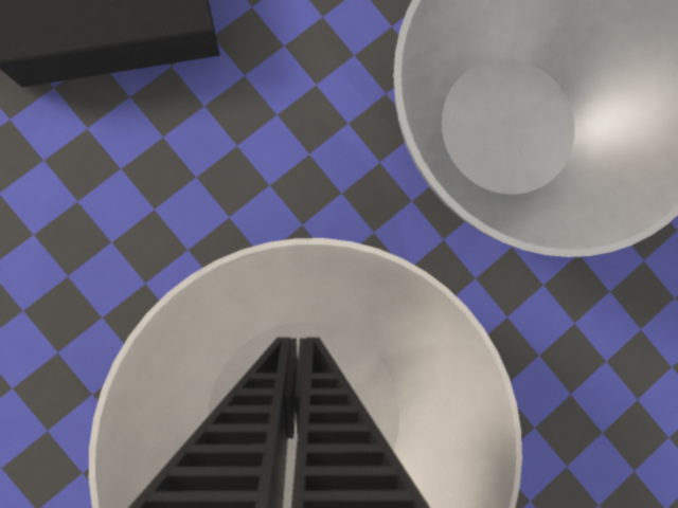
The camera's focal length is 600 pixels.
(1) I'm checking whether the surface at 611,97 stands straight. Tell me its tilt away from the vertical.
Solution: 36 degrees.
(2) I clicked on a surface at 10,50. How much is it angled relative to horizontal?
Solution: 0 degrees.
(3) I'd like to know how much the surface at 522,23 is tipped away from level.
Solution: 54 degrees.
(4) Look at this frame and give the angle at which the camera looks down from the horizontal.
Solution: 83 degrees.
